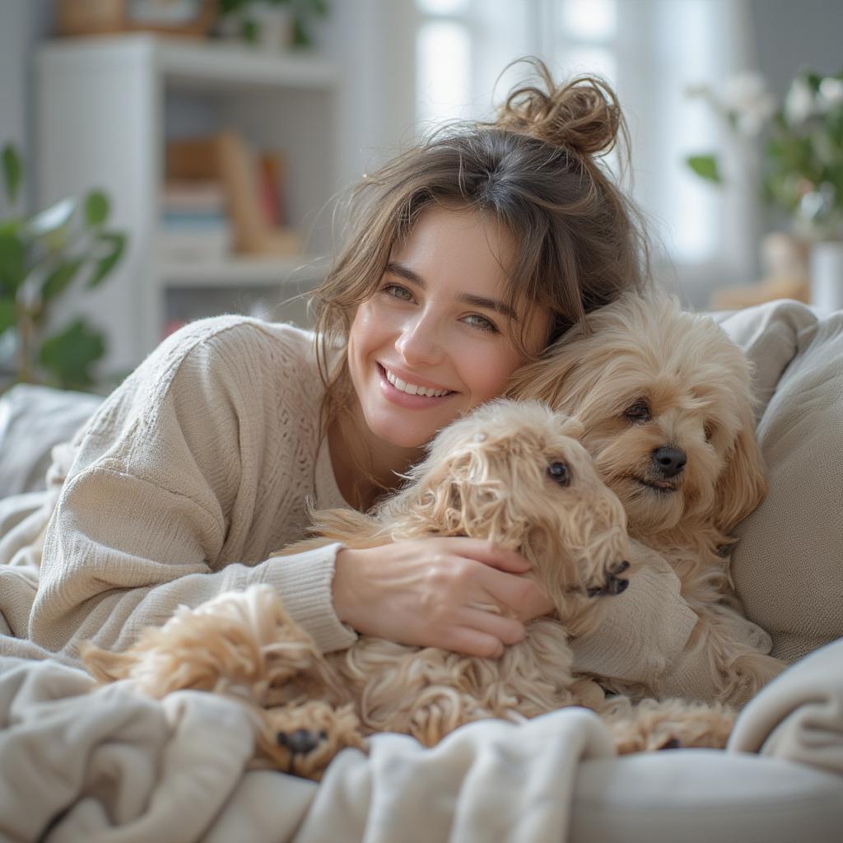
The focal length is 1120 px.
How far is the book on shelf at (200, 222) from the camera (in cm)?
382.4
